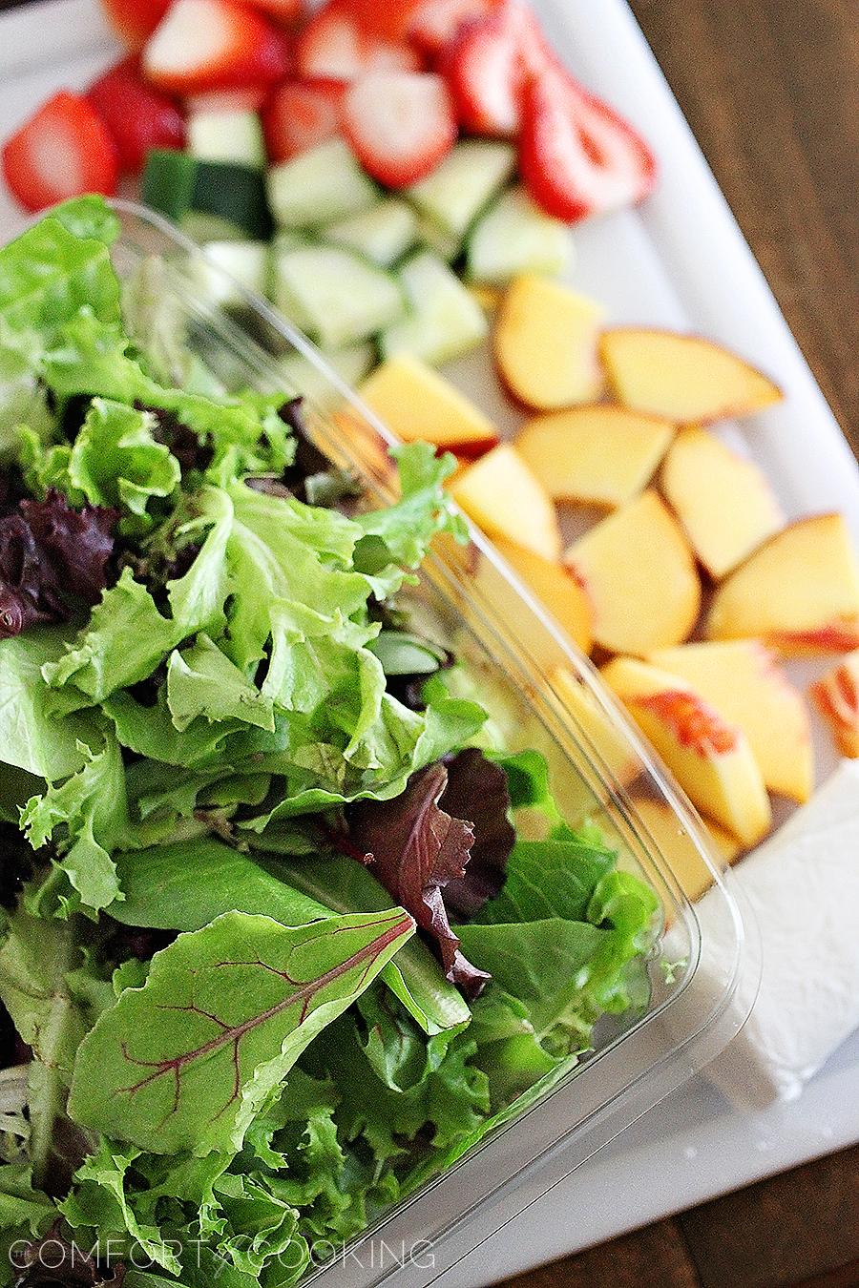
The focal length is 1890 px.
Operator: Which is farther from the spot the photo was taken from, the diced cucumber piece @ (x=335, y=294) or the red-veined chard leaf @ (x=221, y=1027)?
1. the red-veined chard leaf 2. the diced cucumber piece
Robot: 2
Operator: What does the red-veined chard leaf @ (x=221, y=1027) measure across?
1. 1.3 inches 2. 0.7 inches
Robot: 1
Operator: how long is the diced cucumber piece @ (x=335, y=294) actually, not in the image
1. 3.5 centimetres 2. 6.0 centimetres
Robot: 1
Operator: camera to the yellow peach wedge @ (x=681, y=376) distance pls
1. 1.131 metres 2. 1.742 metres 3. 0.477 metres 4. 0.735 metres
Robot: 3
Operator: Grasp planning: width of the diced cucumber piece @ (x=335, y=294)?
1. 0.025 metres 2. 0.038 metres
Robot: 1
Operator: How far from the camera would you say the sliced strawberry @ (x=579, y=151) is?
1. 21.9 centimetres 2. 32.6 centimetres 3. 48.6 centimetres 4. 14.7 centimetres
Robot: 3
